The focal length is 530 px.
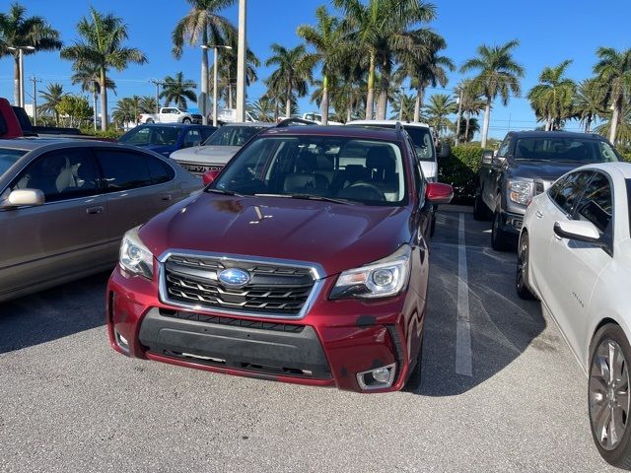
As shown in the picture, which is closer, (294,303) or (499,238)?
(294,303)

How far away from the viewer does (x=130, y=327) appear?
2951 millimetres

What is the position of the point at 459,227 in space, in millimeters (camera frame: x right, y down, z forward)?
(2738, -178, 9984)

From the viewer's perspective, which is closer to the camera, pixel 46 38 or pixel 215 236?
pixel 215 236

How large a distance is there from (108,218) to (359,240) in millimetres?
3219

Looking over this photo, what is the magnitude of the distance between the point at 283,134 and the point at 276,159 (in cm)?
28

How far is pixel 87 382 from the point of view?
11.2ft

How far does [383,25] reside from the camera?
99.0 feet

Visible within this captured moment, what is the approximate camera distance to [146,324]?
289 cm

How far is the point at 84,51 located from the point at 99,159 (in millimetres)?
36859

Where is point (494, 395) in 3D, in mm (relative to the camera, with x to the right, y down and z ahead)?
(1179, 1049, 3471)

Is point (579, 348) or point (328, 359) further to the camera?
point (579, 348)

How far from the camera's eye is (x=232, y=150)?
1108 cm

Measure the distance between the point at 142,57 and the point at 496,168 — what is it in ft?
116

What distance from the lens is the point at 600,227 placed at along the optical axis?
3463 millimetres

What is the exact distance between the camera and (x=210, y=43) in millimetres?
32875

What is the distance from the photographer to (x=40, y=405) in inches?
124

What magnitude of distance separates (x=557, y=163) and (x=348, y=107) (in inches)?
2264

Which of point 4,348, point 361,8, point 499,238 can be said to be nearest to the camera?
point 4,348

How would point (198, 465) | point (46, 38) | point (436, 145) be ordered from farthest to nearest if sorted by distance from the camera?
point (46, 38), point (436, 145), point (198, 465)

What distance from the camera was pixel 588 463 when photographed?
9.14 ft

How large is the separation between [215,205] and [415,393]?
1.84 meters

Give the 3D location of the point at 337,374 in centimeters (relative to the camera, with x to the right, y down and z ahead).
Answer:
(12, 72, 274)
